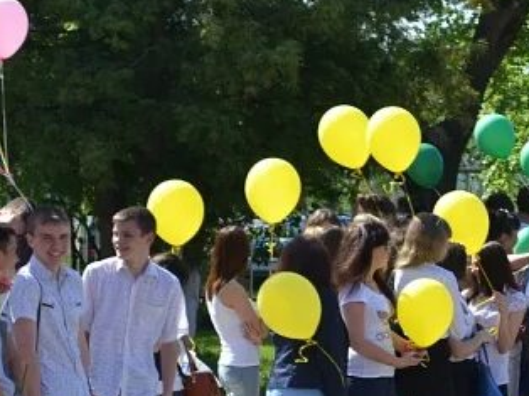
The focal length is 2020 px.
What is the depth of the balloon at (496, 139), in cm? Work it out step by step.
Edge pixels: (494, 113), (494, 158)
Actual span ≈ 32.9 cm
Apparent span = 158 - 113 = 45 px
Distance = focal length × actual span / apparent span = 2020 × 32.9 / 45 = 1476.8 cm
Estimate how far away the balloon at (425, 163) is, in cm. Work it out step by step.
Edge pixels: (438, 148), (418, 186)
Actual span ≈ 31.2 cm
Apparent span = √((438 - 418)² + (186 - 148)²) = 43 px
Distance = focal length × actual span / apparent span = 2020 × 31.2 / 43 = 1465.7 cm
